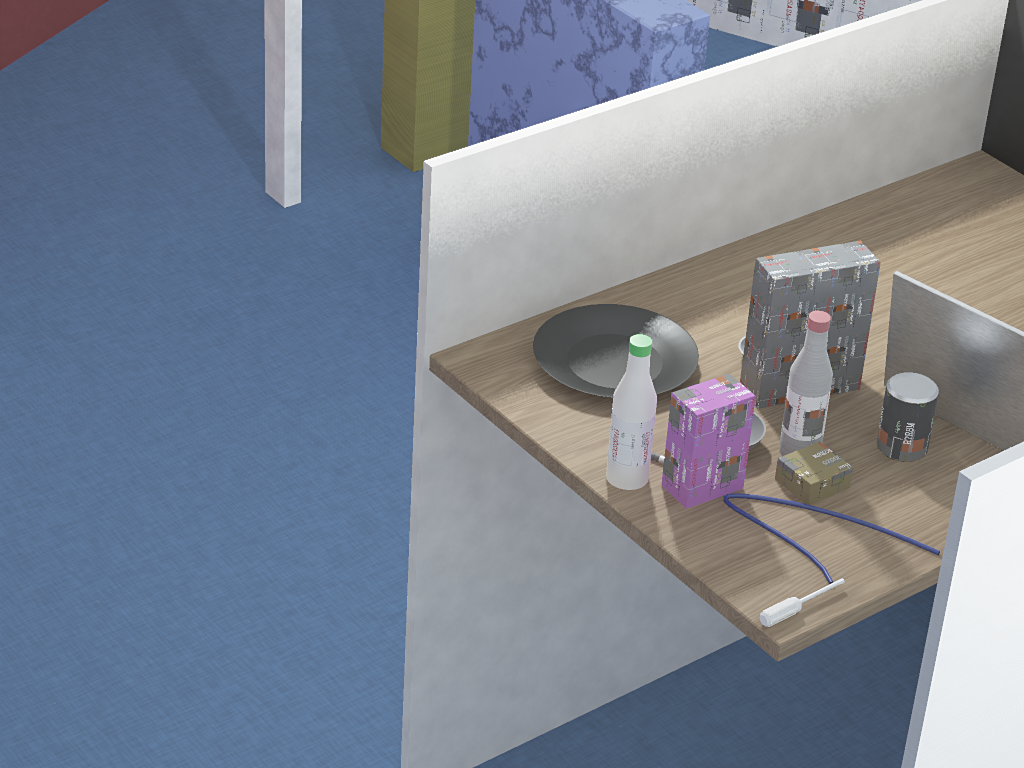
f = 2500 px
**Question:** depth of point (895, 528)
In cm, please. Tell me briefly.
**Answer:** About 344 cm.

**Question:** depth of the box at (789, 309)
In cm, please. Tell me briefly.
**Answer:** About 357 cm.

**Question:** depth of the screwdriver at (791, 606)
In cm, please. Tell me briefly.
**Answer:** About 326 cm.

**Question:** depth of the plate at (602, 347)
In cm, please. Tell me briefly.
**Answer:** About 376 cm.

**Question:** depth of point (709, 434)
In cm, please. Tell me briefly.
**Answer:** About 339 cm.

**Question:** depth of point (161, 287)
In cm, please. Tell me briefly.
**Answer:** About 550 cm.

